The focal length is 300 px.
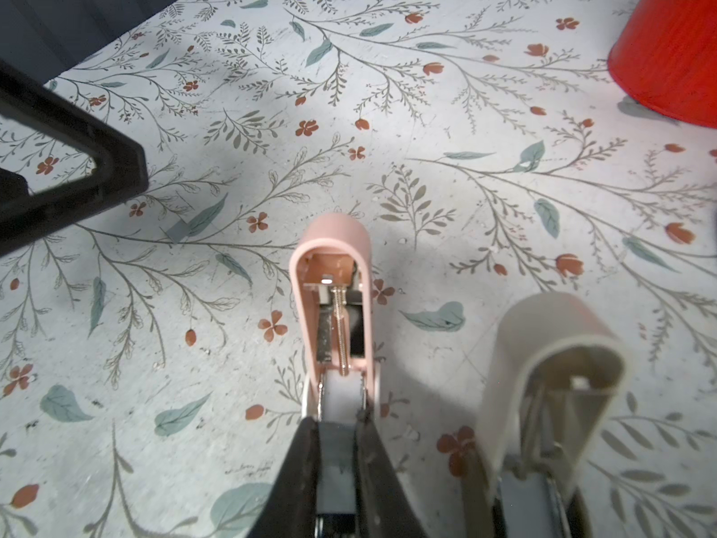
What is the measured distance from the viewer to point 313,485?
76 mm

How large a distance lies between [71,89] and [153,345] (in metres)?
0.291

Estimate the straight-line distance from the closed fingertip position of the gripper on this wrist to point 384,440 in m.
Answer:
0.034

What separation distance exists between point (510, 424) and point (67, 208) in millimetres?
124

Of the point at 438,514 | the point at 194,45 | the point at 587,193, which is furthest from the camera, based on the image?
the point at 194,45

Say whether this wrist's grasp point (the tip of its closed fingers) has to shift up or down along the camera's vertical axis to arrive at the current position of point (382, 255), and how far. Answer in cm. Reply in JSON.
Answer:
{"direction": "up", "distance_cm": 5.5}

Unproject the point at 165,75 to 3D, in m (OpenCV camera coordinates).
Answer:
(-0.178, -0.166, 0.261)

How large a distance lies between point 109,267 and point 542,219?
0.798ft

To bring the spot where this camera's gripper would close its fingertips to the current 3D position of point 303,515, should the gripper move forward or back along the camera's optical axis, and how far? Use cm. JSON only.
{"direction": "back", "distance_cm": 3.4}

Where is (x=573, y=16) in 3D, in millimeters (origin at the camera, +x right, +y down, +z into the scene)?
(165, -183, 241)

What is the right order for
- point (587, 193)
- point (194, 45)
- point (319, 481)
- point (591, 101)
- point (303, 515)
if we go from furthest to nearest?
point (194, 45), point (591, 101), point (587, 193), point (319, 481), point (303, 515)

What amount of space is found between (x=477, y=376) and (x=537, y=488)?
0.040 m

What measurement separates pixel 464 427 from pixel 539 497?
31 millimetres

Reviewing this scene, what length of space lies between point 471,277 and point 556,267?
39 mm

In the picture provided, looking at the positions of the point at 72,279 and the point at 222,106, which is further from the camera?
the point at 222,106

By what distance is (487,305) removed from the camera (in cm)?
14.2

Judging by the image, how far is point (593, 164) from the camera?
6.87 inches

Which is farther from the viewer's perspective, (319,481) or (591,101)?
(591,101)

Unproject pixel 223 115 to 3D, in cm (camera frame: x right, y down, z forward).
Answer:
(-10.6, -11.2, 22.6)

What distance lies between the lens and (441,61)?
23.2cm

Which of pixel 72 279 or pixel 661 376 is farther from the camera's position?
pixel 72 279

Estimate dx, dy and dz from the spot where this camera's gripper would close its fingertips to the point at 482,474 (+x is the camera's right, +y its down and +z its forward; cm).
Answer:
(4.5, 1.0, 0.0)

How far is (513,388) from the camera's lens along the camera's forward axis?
71 millimetres

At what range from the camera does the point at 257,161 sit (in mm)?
200

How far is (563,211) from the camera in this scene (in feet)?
0.532

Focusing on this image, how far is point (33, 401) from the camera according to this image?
136mm

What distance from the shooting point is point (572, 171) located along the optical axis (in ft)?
0.570
